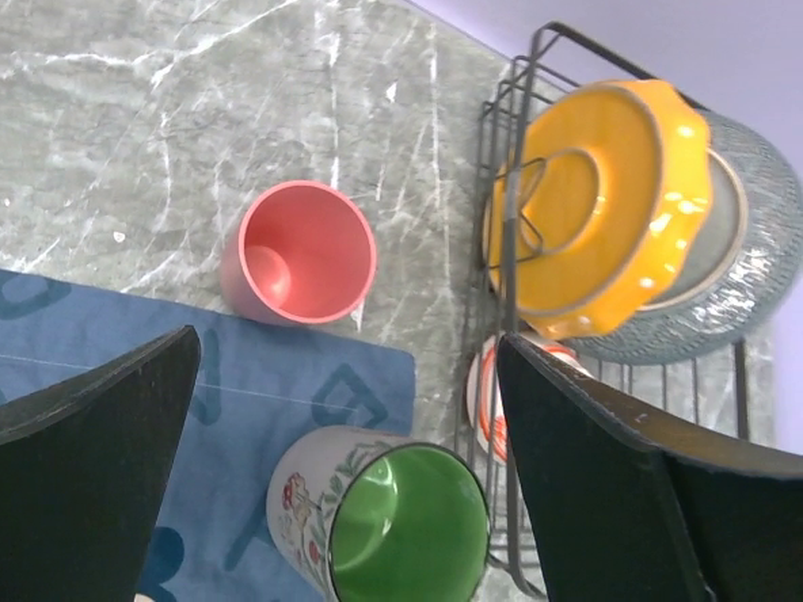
Q: Suppose the photo is turned upside down. Does the green-lined mug end up nearer the top than the pink cup?
A: Yes.
Q: Reading the photo row by row from the top, which of the pink cup or the green-lined mug would you reach first?
A: The pink cup.
